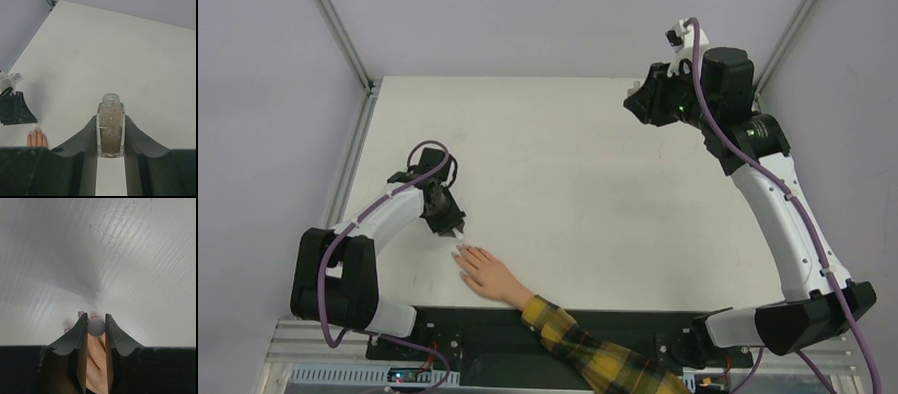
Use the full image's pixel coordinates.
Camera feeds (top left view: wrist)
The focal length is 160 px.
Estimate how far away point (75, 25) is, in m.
0.690
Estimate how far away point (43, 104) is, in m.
0.605
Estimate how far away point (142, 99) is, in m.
0.510
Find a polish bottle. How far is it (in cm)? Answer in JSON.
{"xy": [111, 137], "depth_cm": 11.4}
